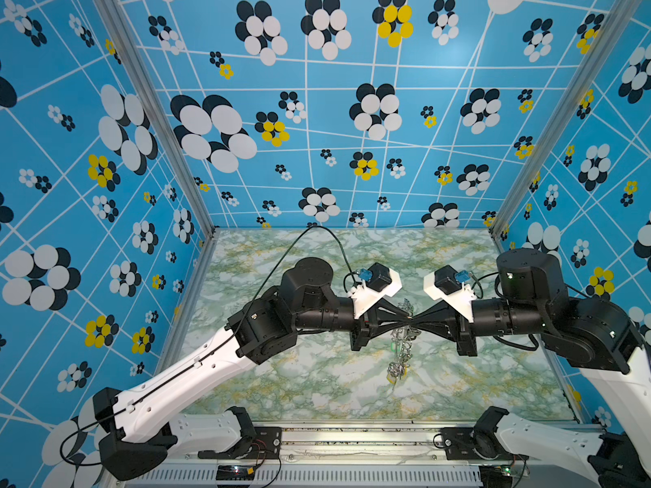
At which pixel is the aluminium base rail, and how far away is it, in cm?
(312, 456), 73.4 cm
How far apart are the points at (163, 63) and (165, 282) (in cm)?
62.9
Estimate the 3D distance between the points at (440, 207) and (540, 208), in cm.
32.9
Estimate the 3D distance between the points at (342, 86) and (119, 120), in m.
0.590
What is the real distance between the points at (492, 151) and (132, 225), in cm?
112.3
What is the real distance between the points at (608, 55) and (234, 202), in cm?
118.7
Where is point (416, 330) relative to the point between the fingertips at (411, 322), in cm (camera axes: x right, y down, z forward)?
1.3, 1.6, 0.9
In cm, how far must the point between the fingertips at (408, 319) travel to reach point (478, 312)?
11.4
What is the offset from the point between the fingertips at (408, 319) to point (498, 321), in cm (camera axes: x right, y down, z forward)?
11.3, -1.4, -8.0
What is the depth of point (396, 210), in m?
1.210
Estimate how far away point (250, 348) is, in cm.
41.3
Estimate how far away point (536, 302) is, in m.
0.397
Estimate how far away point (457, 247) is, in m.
1.163
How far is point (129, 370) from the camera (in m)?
0.805
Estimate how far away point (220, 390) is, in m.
0.838
